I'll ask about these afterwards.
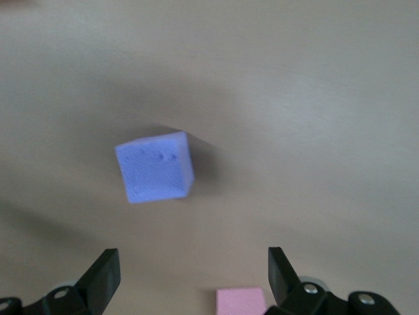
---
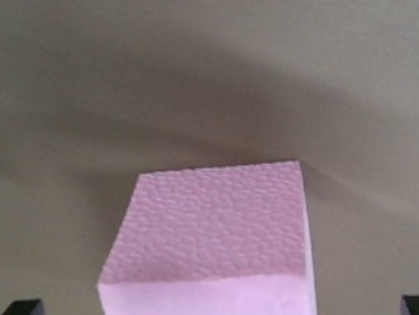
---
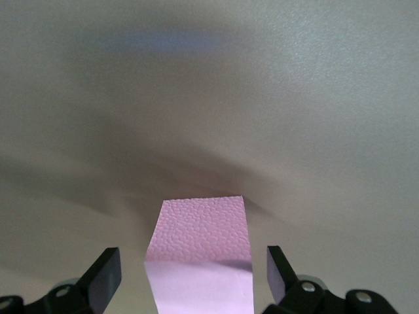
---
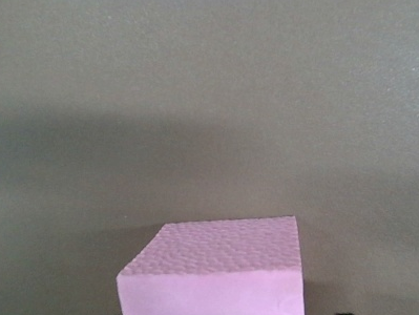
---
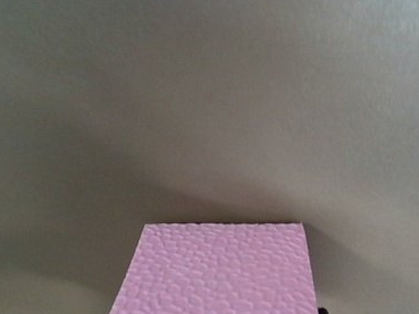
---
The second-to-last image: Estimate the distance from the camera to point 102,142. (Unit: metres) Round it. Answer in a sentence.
The estimated depth of point 102,142 from the camera is 0.19 m.

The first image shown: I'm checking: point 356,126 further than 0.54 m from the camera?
No.

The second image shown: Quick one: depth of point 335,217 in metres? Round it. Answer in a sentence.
Point 335,217 lies at roughly 0.22 m from the camera.

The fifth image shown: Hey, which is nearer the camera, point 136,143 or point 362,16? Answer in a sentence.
For point 136,143 versus point 362,16, closer to the camera is point 362,16.

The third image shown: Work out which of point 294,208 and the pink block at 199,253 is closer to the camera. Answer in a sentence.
Comparing how far point 294,208 and the pink block at 199,253 are from the camera, the nearer is the pink block at 199,253.

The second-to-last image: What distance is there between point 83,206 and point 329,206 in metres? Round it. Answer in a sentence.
The distance of point 83,206 from point 329,206 is about 0.11 m.

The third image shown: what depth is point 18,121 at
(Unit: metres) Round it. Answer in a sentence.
As far as I can tell, point 18,121 is 0.17 m from the camera.

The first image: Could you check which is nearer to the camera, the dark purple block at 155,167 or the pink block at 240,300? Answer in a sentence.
Weighing the dark purple block at 155,167 against the pink block at 240,300 for camera distance, the nearer is the dark purple block.

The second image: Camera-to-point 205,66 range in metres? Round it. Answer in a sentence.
Point 205,66 sits 0.20 m from the camera.

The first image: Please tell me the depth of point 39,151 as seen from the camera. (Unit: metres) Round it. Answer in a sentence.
The distance between the camera and point 39,151 comes out to 0.31 m.

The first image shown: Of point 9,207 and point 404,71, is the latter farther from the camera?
No.

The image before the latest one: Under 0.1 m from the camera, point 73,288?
No.

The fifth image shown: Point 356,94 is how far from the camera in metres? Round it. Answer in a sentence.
The scene depth at point 356,94 is 0.14 m.

